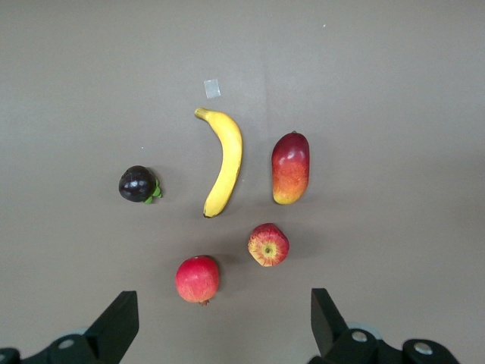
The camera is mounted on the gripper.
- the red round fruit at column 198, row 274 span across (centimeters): 7.4
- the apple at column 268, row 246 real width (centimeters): 7.1
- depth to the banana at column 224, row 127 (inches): 19.2
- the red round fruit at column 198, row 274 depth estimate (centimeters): 49.7
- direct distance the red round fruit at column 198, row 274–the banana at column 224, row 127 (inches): 9.9
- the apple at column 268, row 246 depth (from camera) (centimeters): 48.5
